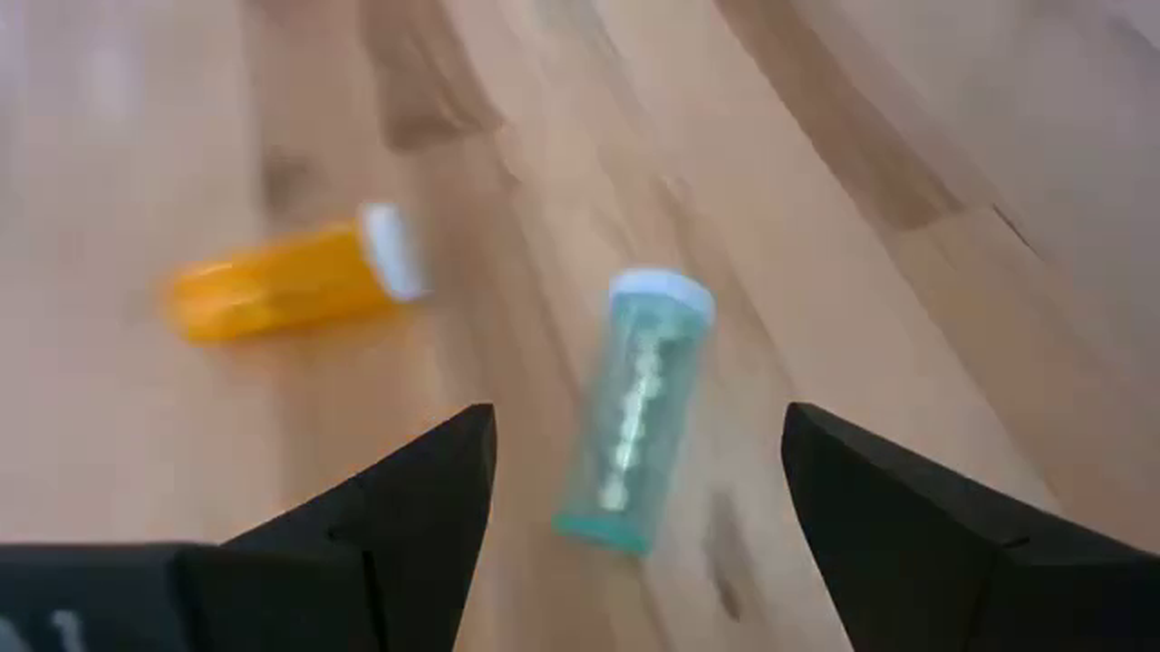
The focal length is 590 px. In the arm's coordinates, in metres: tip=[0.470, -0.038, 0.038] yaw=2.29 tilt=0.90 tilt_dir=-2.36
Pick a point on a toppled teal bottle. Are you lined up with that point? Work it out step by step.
Toppled teal bottle: at (631, 412)
Where the gripper would land if lowered straight down: (644, 486)
Error right in the image ≈ -0.003 m
Error up in the image ≈ 0.018 m
Image right, in the arm's axes = (cos(yaw), sin(yaw)) = (cos(2.29), sin(2.29)) = (-0.659, 0.752)
Image up, in the arm's axes = (-sin(yaw), cos(yaw)) = (-0.752, -0.659)
Move = error right · image right + error up · image up = -0.003 · (-0.659, 0.752) + 0.018 · (-0.752, -0.659) = (-0.012, -0.014) m
Target = tip + move = (0.470, -0.038) + (-0.012, -0.014) = (0.458, -0.052) m
Distance to move = √((-0.012)² + (-0.014)²) = 0.018 m
Lined up (within 0.02 m)? 0.018 < 0.02, so yes
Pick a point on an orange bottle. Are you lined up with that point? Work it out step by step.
Orange bottle: at (289, 281)
Where the gripper would land if lowered straight down: (644, 486)
Error right in the image ≈ -0.092 m
Error up in the image ≈ 0.048 m
Image right, in the arm's axes = (cos(yaw), sin(yaw)) = (cos(2.29), sin(2.29)) = (-0.659, 0.752)
Image up, in the arm's axes = (-sin(yaw), cos(yaw)) = (-0.752, -0.659)
Move = error right · image right + error up · image up = -0.092 · (-0.659, 0.752) + 0.048 · (-0.752, -0.659) = (0.025, -0.101) m
Target = tip + move = (0.470, -0.038) + (0.025, -0.101) = (0.495, -0.139) m
Distance to move = √(0.025² + (-0.101)²) = 0.104 m
Lined up (within 0.02 m)? 0.104 ≥ 0.02, so no
